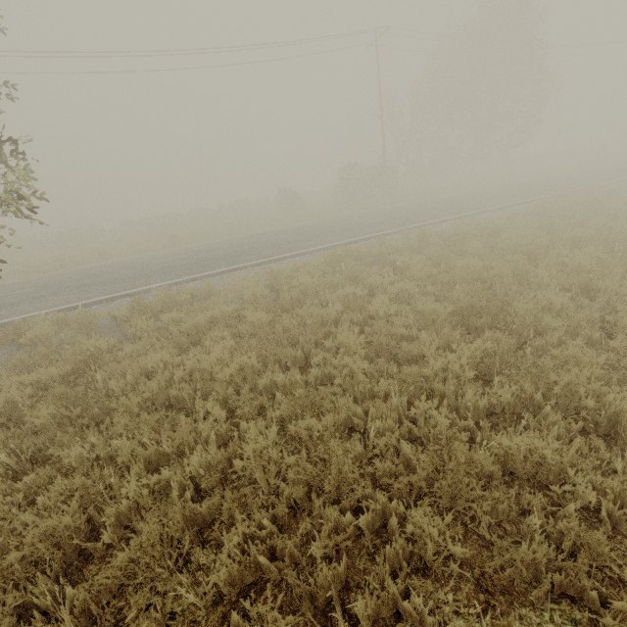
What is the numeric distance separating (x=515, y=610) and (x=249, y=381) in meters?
3.69

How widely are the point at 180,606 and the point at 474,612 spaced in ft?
7.33

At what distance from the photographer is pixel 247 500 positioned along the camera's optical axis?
2990mm

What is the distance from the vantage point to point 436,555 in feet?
7.85

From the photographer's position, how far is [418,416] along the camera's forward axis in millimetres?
3576

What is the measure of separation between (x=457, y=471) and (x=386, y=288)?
513 centimetres

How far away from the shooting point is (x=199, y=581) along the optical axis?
8.69ft

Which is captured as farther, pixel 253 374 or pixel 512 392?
pixel 253 374

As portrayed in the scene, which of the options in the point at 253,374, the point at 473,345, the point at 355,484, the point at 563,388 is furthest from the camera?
the point at 253,374

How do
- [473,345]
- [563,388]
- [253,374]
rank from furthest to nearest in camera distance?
[253,374] → [473,345] → [563,388]

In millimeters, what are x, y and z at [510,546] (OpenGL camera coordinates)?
(1627, -1918, -2584)

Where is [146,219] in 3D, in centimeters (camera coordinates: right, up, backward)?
(-1459, 817, -2738)

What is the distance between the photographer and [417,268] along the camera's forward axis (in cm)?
843

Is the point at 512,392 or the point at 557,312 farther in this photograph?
the point at 557,312

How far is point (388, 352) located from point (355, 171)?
25.9m

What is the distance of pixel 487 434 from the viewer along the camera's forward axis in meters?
3.24

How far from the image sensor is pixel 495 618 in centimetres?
220

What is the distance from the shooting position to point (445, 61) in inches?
1081

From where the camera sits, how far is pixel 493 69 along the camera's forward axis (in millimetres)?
28578

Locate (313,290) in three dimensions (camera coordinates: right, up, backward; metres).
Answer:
(-0.01, 0.55, -7.43)

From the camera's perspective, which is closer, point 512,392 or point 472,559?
point 472,559
